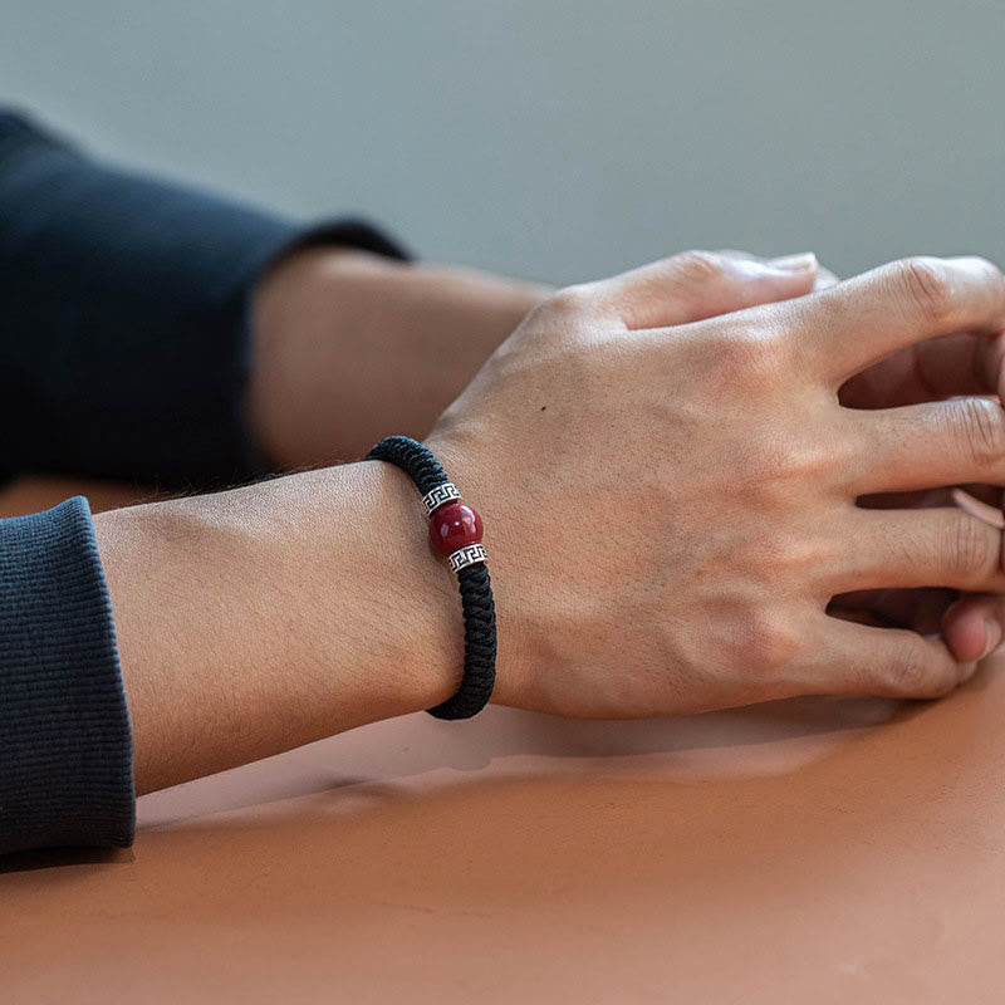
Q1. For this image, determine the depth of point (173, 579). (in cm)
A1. The depth is 44.8 cm.

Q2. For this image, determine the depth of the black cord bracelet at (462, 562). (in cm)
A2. The depth is 45.4 cm.

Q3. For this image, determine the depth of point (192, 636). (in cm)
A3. The depth is 44.2 cm.

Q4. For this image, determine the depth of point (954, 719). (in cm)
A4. The depth is 48.3 cm.

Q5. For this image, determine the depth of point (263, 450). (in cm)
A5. The depth is 66.4 cm.

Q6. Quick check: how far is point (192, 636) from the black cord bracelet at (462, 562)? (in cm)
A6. It comes to 6.4 cm.

